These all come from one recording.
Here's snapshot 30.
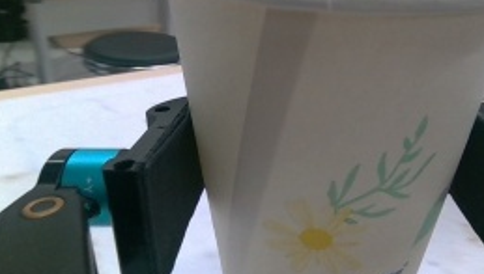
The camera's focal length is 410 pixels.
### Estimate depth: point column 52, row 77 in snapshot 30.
68.1 inches.

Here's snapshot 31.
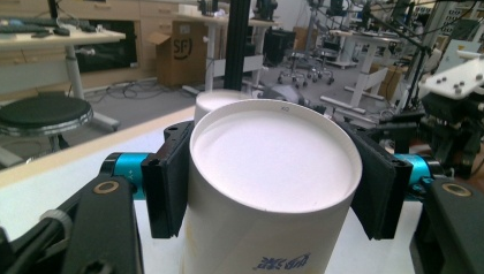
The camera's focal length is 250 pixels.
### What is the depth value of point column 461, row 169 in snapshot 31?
10.0 inches.

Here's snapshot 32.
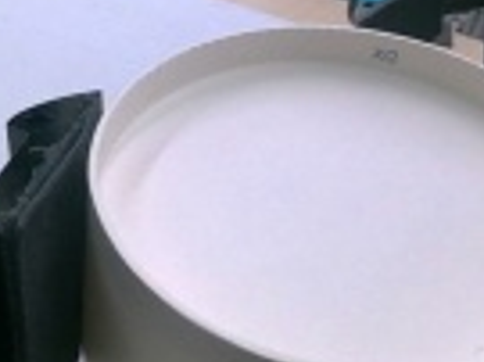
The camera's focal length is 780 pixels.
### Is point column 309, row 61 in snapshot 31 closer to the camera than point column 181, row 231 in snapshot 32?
Nope.

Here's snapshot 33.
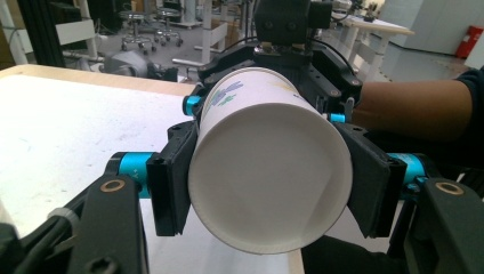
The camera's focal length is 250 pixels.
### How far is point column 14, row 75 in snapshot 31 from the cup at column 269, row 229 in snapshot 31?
77.6 inches.

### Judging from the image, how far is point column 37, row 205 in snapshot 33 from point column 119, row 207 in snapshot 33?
9.4 inches.

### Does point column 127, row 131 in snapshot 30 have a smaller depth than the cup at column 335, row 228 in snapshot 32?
Nope.

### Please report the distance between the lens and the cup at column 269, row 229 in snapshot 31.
2.8 inches.

